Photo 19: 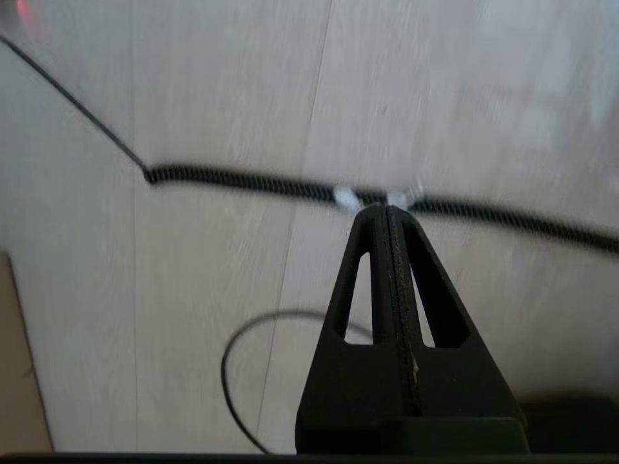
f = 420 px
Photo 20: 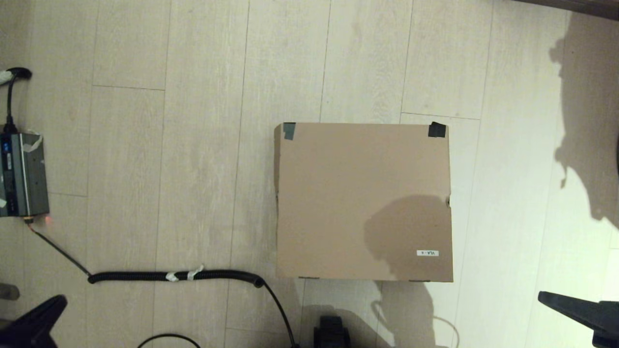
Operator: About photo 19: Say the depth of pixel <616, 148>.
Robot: 386 millimeters
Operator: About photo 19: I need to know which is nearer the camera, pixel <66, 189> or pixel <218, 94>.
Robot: pixel <218, 94>
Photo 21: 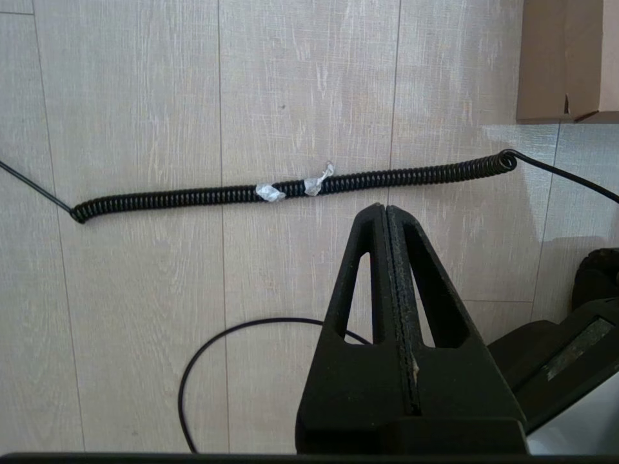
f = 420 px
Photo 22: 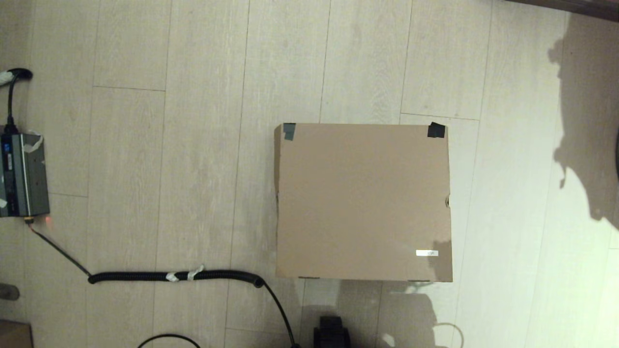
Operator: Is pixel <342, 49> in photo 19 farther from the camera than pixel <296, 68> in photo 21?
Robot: no
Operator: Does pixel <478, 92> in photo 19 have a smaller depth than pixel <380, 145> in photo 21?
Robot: yes
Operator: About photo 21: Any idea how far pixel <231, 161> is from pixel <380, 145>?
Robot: 191 millimeters
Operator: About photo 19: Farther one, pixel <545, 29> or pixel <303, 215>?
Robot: pixel <303, 215>
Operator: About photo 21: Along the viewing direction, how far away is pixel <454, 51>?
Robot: 474 millimeters
